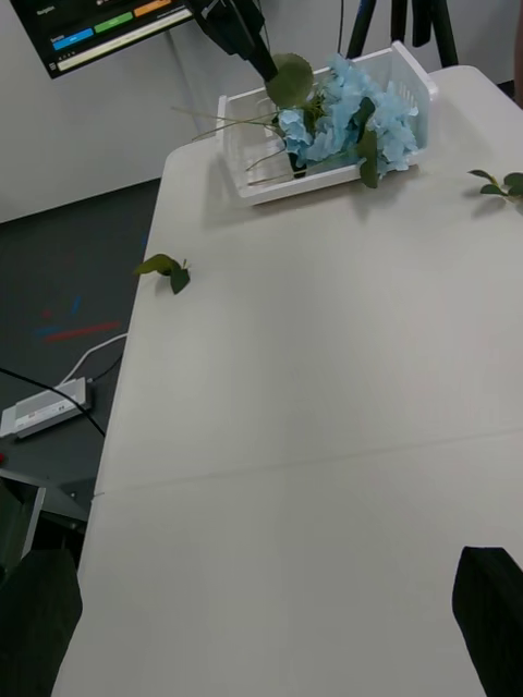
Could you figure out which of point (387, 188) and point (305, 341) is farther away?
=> point (387, 188)
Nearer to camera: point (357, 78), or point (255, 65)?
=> point (255, 65)
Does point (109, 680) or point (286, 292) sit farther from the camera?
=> point (286, 292)
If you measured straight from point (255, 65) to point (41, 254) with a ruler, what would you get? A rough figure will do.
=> ~2.28 meters
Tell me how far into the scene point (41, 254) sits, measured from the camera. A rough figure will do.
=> ~2.48 meters
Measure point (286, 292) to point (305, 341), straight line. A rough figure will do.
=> ~0.10 meters
